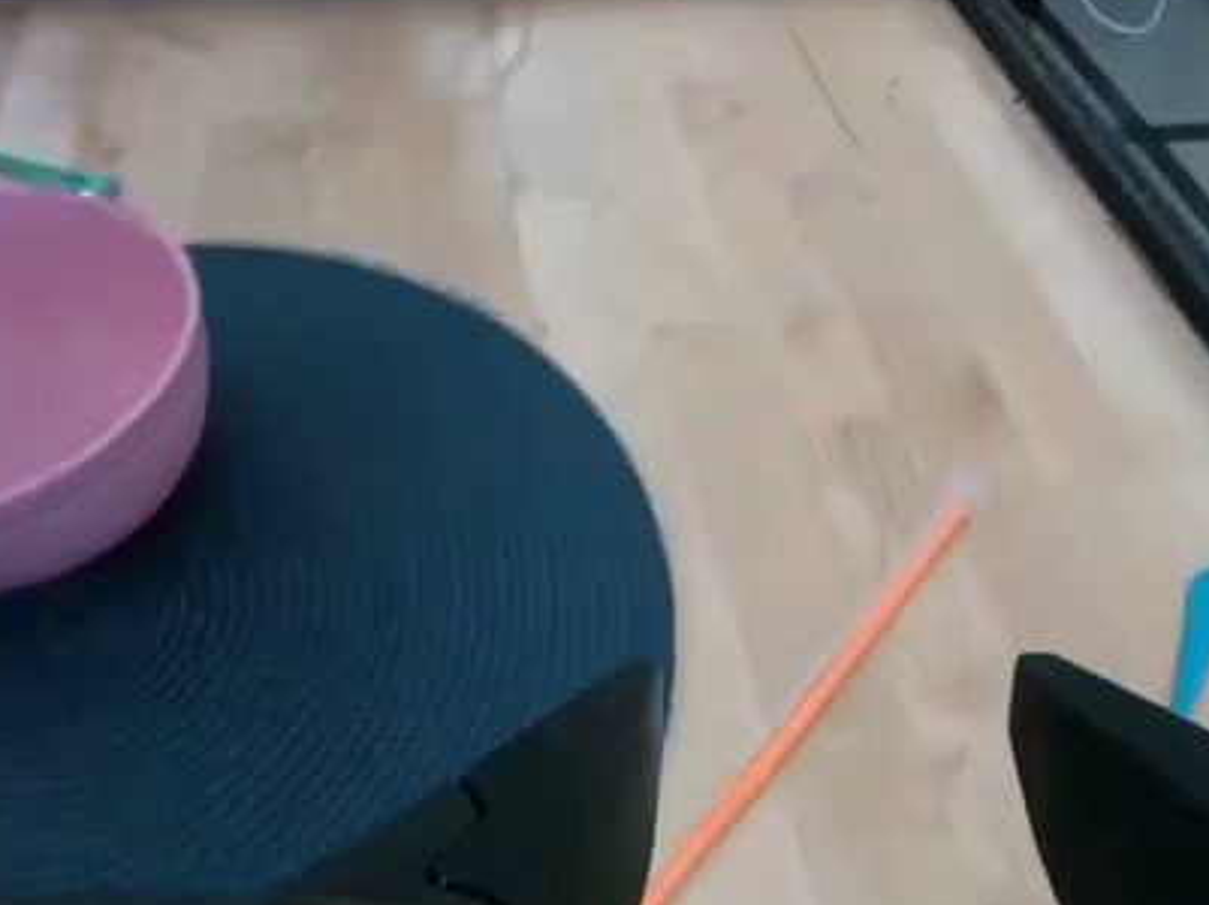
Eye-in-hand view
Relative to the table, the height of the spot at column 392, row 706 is 0 mm.
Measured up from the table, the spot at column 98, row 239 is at 65 mm.
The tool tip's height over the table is 196 mm.
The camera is 293 mm above the table.
